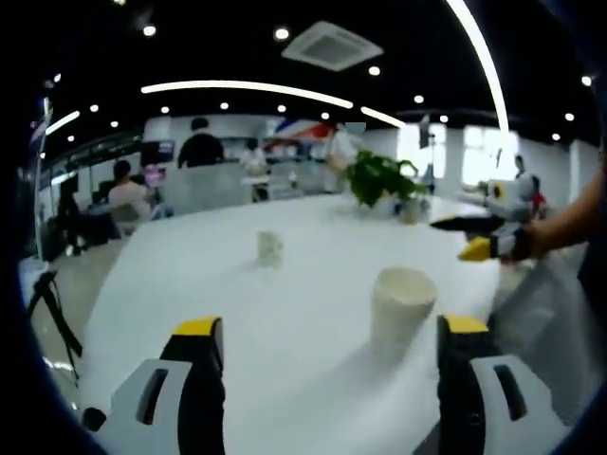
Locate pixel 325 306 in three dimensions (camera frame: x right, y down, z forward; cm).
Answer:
(0.2, 12.3, 32.5)

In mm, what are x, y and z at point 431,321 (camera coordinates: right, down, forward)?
(176, 146, 277)

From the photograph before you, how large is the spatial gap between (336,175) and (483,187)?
3.519m

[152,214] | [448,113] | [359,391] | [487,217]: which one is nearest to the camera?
[359,391]

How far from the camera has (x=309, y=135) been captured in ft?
18.117

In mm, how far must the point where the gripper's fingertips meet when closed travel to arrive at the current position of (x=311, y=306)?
214

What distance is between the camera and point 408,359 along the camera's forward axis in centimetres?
21.2

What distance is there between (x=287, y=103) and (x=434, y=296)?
6110 millimetres

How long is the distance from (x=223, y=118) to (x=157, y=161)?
285.2 cm

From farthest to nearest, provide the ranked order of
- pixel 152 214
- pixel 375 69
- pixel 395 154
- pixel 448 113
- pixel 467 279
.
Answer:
pixel 395 154 → pixel 448 113 → pixel 375 69 → pixel 152 214 → pixel 467 279

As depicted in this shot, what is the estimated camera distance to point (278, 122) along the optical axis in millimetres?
4958

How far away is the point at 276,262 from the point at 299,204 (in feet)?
2.441

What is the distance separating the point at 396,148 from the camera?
531.7cm

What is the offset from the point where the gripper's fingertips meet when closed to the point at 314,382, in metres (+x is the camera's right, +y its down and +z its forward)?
(-0.009, 0.121, 0.062)

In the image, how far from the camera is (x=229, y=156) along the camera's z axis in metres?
4.435

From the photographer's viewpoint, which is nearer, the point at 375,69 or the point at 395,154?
the point at 375,69

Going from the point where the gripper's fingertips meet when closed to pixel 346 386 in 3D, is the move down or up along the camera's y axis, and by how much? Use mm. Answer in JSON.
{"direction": "down", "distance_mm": 124}

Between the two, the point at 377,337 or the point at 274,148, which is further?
the point at 274,148

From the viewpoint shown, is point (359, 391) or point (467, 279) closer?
point (359, 391)

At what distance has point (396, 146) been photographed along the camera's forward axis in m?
5.309

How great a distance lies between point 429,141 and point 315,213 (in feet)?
5.574

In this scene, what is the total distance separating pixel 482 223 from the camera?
27.0 cm

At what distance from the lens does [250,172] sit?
413.3 cm

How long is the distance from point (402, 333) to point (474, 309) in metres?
0.231

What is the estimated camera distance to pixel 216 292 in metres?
0.337

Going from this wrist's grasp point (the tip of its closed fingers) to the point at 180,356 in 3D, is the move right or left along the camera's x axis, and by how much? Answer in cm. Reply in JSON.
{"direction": "left", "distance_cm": 5.9}

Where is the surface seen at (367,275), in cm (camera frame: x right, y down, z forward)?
(9.4, 9.1, 42.6)
